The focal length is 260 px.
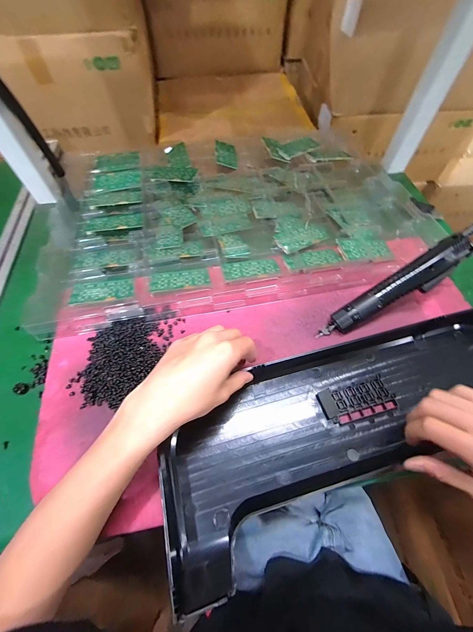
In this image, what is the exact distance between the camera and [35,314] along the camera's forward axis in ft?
1.23

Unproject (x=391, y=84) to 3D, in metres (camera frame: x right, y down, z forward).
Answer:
(0.471, -0.702, 0.797)

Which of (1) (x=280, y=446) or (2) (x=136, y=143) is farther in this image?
(2) (x=136, y=143)

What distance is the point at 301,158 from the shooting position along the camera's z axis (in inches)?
22.58

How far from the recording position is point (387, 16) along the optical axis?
0.66m

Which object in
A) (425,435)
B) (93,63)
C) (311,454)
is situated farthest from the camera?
(93,63)

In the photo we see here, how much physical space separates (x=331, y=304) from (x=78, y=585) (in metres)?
0.97

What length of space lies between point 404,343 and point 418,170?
1.16 metres

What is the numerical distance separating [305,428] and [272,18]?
151.8cm

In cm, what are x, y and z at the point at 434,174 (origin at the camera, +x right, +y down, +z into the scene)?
(86.0, -61.5, 113.9)

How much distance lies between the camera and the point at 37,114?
74.0cm

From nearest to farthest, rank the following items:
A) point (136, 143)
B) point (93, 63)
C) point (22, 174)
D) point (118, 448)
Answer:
point (118, 448)
point (22, 174)
point (93, 63)
point (136, 143)

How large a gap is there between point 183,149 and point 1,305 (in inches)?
18.03

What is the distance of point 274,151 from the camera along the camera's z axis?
0.58 meters

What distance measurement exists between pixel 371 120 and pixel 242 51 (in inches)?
25.58

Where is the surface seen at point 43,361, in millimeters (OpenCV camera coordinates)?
(-267, 63, 363)

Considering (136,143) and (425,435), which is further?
(136,143)

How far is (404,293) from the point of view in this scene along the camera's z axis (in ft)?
1.15

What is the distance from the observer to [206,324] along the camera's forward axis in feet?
1.27

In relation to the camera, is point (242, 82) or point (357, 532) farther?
point (242, 82)

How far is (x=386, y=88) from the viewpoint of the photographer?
0.81 m

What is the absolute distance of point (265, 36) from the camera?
1.08 meters

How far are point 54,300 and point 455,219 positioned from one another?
160.6 centimetres
